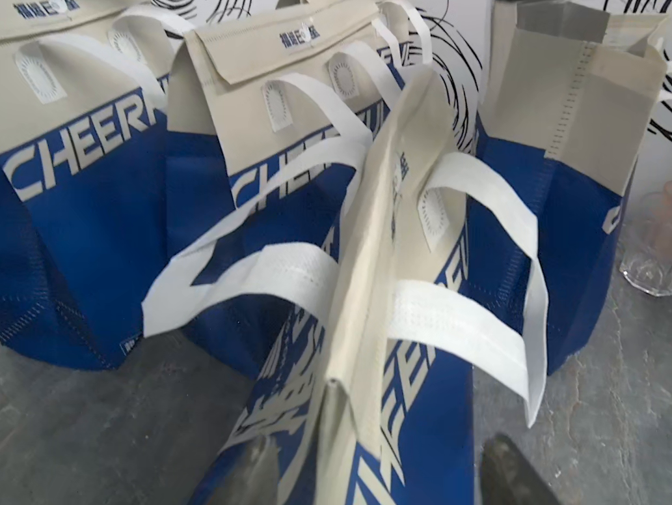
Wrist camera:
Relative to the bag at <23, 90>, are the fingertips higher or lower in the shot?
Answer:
lower
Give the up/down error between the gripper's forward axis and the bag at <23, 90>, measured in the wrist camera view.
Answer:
2.2 centimetres up
